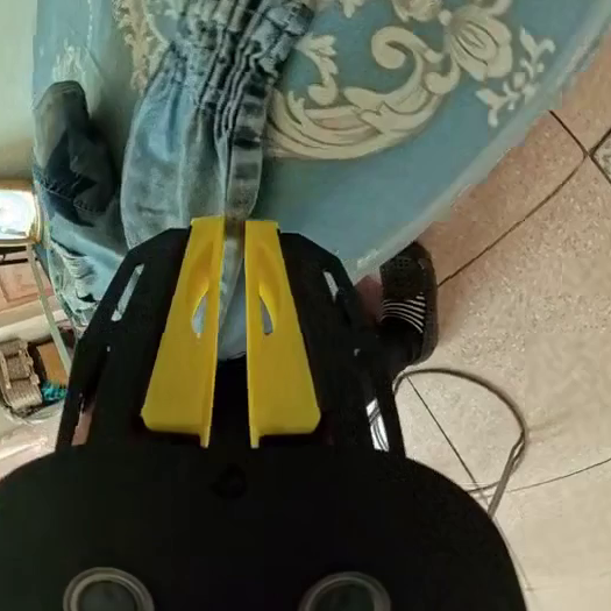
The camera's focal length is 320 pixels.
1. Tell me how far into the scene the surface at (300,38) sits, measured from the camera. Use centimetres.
10.8 centimetres
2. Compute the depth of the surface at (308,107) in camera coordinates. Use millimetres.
124 millimetres
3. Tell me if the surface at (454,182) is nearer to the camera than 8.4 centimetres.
No
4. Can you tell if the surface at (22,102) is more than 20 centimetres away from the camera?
Yes
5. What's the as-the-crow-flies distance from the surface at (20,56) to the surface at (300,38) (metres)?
0.891 metres
